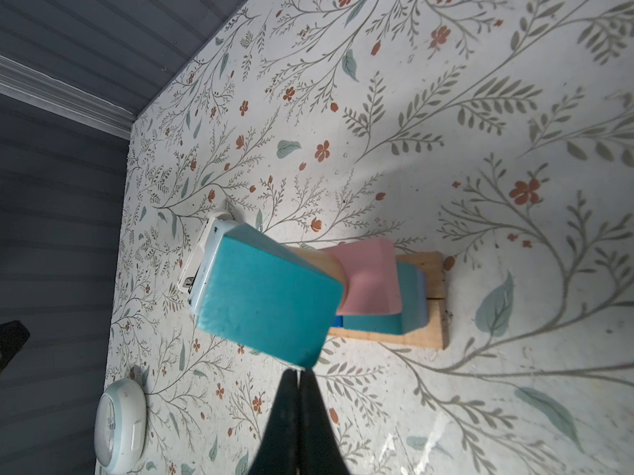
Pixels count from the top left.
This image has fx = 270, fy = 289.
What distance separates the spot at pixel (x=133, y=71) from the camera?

From the look of it, the spot at pixel (x=133, y=71) is 48.5 centimetres from the camera.

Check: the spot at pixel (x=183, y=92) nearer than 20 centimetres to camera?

no

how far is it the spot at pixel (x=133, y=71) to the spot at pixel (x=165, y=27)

Taking depth into account, the spot at pixel (x=133, y=71) and the spot at pixel (x=165, y=27) are 13.6 centimetres apart.

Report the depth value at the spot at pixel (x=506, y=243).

From the lens, the spot at pixel (x=506, y=243) is about 14.9 centimetres away.

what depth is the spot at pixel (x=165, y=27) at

The spot at pixel (x=165, y=27) sits 40.8 centimetres from the camera.

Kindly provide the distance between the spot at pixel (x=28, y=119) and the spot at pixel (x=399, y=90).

A straight line from the spot at pixel (x=28, y=119) to the spot at pixel (x=399, y=90) would be 69.2 centimetres long.

